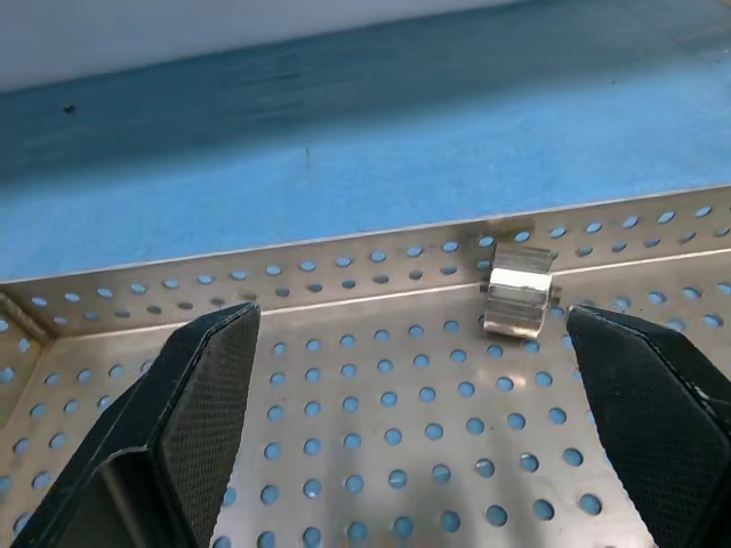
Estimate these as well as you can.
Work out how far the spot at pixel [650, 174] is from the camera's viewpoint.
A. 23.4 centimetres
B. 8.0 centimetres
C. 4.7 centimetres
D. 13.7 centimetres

A

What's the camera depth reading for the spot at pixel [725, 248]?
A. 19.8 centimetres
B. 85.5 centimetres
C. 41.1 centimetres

A

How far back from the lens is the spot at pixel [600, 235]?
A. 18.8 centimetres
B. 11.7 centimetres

A

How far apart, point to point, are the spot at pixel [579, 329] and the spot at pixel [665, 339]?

2.1 centimetres.

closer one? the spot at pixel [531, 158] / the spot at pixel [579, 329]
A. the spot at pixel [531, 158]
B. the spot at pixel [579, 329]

B

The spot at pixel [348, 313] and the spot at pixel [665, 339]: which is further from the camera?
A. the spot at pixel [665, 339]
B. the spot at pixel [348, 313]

B

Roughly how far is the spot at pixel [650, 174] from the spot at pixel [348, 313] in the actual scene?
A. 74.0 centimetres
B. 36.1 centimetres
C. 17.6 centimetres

C

